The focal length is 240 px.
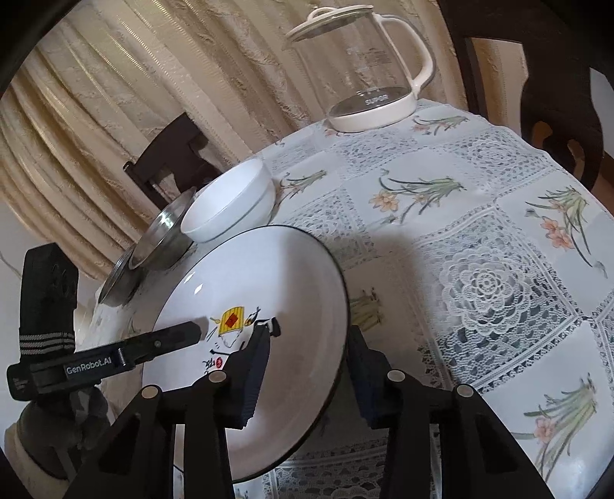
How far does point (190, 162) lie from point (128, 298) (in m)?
0.483

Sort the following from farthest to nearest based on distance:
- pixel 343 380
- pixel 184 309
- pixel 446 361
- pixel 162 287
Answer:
pixel 162 287 → pixel 184 309 → pixel 343 380 → pixel 446 361

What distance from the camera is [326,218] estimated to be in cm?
20.2

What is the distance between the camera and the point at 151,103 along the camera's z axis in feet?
1.550

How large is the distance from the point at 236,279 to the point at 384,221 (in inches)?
4.93

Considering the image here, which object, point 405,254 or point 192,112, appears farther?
point 192,112

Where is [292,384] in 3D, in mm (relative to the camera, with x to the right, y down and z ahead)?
(-9, 63, 120)

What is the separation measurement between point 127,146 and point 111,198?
203 millimetres

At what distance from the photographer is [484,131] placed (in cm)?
17.2

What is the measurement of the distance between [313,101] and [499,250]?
2.194ft

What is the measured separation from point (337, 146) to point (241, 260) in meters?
0.210

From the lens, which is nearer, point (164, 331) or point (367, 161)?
point (164, 331)

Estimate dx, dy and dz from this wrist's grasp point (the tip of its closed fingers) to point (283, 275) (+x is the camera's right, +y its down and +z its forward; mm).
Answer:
(-18, -33, 32)

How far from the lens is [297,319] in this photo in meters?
0.142

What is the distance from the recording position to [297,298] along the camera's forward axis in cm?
14.8

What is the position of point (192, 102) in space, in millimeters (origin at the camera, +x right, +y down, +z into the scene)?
(-294, -420, 428)

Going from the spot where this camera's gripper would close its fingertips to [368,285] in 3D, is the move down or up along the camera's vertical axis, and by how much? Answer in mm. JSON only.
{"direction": "up", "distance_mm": 27}

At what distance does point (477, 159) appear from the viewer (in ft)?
0.512

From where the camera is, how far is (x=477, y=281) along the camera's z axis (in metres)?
0.108

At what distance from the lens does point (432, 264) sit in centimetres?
12.9

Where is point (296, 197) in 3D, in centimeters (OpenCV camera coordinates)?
(-1.3, -7.8, 24.8)

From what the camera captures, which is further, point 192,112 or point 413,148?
point 192,112

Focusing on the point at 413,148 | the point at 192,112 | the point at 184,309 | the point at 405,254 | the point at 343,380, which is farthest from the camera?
the point at 192,112

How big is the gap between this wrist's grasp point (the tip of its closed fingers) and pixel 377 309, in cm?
4.0

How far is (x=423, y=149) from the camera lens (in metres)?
0.200

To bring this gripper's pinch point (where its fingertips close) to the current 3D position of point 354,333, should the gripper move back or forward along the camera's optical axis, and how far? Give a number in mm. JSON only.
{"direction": "back", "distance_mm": 27}

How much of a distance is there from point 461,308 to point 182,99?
0.680 m
